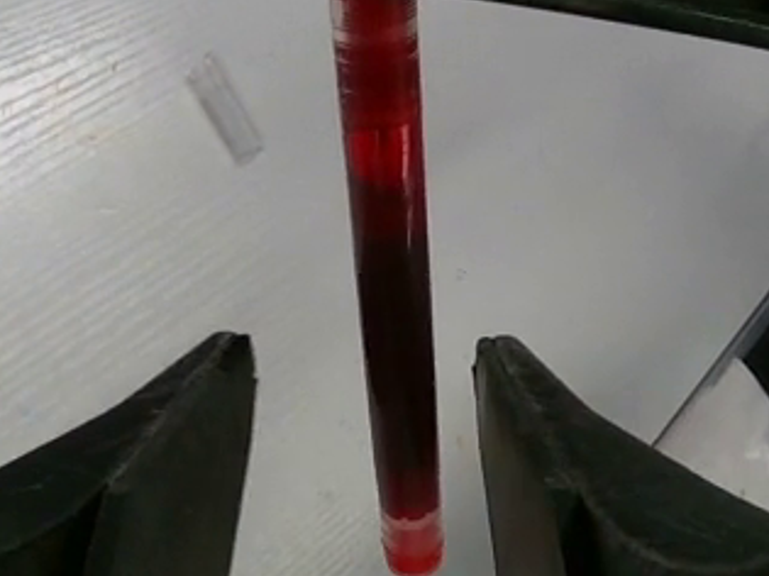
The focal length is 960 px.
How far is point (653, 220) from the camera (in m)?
0.498
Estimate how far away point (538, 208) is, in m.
0.456
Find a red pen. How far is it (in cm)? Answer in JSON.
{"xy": [374, 40], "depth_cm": 10.4}
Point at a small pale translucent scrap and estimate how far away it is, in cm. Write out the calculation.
Position in the image: (223, 106)
Endpoints: (198, 62), (253, 160)
Size in the image = √((253 − 198)² + (160 − 62)²) = 112 px
Actual size ≈ 4.4 cm
Depth = focal length × actual size / size in the image = 960 × 4.4 / 112 = 37.7 cm
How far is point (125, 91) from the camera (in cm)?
35.8
